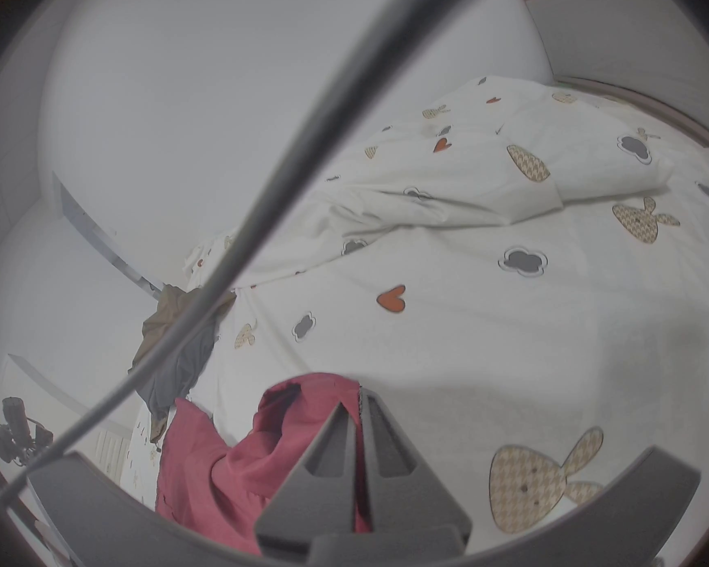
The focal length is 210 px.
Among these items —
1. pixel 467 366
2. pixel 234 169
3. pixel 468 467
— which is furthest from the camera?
pixel 234 169

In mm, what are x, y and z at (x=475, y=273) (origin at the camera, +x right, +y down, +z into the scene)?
(118, -10, 188)

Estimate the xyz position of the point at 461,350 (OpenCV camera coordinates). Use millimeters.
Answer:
(86, 54, 153)

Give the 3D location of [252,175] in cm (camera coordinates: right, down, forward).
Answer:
(-44.3, -47.0, 81.0)

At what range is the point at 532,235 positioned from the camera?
0.561ft

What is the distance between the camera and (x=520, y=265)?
0.16 m

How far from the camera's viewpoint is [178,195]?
90.3cm

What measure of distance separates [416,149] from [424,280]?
0.905 ft

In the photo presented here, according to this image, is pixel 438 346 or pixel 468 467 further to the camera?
pixel 438 346

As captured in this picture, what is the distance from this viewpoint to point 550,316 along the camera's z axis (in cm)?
12.4

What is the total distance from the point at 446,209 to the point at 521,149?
0.11 meters

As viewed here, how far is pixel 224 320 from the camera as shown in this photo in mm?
516

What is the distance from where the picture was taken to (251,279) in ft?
1.83

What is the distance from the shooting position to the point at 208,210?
0.96 metres

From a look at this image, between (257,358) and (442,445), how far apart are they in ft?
0.96

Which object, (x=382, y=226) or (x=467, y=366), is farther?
(x=382, y=226)

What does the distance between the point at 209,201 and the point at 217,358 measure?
2.934 feet

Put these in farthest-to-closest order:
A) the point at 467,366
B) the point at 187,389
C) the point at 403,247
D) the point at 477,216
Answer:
the point at 187,389 > the point at 403,247 > the point at 477,216 > the point at 467,366

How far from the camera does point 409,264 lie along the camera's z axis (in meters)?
0.25

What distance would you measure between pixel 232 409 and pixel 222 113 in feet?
3.27

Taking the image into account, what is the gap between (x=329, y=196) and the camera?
336mm

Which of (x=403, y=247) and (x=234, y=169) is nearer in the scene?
(x=403, y=247)

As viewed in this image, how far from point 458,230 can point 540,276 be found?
11.3 centimetres
